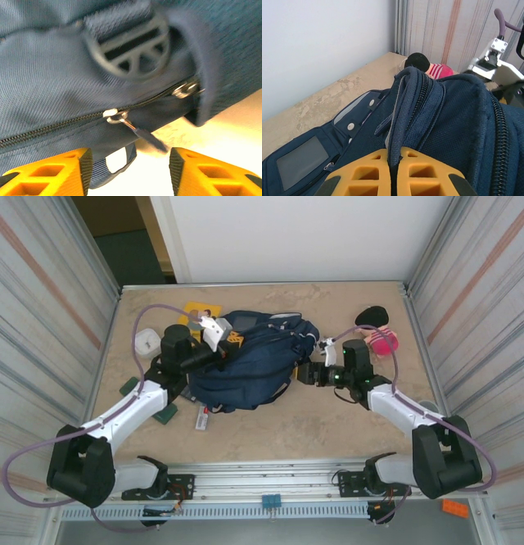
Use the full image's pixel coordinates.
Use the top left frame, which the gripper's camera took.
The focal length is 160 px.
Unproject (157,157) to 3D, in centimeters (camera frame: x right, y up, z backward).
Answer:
(3.9, -8.6, -22.8)

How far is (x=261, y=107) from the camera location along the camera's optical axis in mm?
163

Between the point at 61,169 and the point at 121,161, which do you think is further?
the point at 121,161

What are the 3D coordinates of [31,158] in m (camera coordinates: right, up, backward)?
(-0.061, -0.038, -0.098)

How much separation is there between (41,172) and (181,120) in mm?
186

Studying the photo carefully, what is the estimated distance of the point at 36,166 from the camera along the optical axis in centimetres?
6.9

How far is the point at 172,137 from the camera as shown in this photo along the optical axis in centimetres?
22.1

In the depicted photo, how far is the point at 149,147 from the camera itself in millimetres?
243

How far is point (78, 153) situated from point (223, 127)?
165mm

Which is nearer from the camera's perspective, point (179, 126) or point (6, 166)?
point (6, 166)

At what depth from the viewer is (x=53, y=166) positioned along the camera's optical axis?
7.1cm

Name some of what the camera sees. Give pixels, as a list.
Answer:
- round buckle (127, 49)

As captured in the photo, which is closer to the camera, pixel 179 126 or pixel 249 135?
pixel 249 135

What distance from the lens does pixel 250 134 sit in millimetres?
162

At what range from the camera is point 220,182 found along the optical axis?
5.8cm

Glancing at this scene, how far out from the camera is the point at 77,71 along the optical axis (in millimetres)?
81

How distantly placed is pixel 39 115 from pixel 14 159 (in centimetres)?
3.8

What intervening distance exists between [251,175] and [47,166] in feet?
0.28
